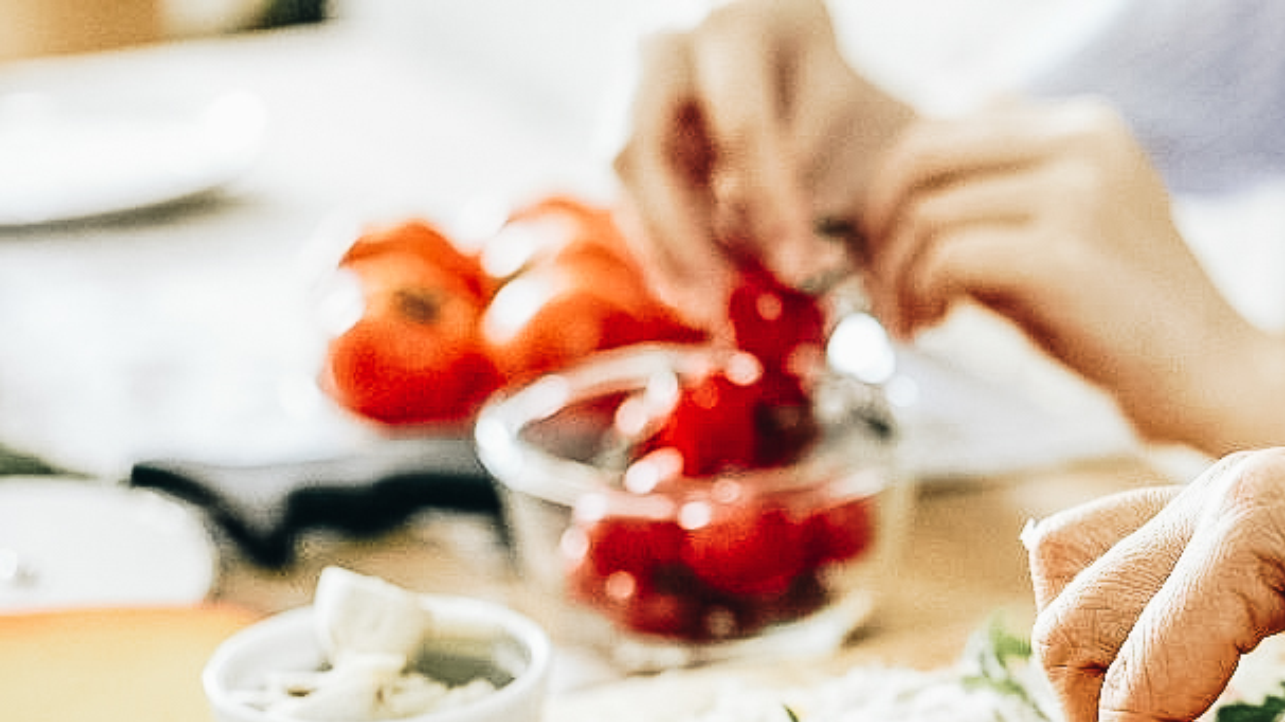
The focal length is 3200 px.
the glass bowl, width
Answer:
11.4 cm
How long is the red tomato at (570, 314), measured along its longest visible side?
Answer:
5.9 cm
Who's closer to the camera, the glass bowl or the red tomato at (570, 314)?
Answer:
the glass bowl
